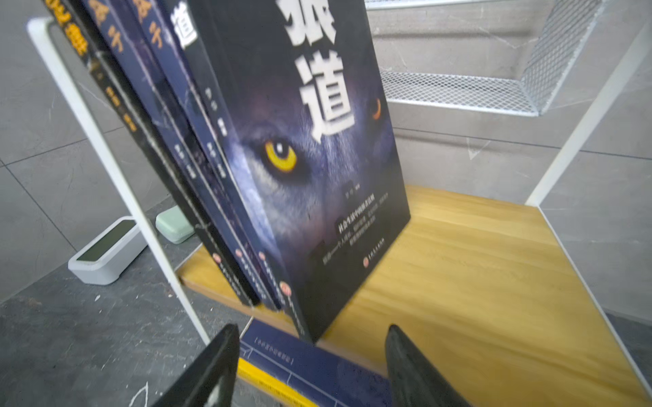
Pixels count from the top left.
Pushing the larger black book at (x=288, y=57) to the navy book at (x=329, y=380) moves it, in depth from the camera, farther
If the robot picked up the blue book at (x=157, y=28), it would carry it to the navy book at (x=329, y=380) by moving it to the right in the frame.
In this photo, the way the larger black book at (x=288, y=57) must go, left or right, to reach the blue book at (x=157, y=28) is left.
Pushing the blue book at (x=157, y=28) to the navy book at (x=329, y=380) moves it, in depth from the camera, farther
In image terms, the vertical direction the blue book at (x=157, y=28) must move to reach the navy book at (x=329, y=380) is down.
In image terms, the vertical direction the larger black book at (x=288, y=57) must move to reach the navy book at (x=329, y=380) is down.
